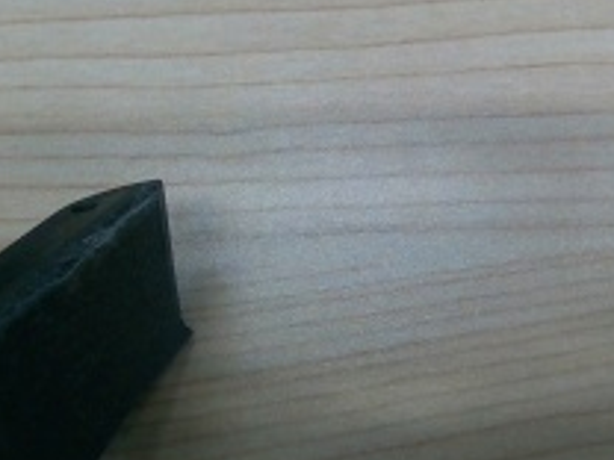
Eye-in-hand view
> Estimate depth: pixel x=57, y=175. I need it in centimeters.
12.0 centimetres
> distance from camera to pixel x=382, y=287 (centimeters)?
10.3 centimetres
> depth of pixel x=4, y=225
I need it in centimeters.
11.8 centimetres
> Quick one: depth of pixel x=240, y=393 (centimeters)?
10.1 centimetres
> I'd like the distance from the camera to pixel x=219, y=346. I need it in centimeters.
10.4 centimetres
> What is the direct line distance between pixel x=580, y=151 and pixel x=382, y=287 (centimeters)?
4.2 centimetres
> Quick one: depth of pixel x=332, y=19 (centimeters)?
12.3 centimetres
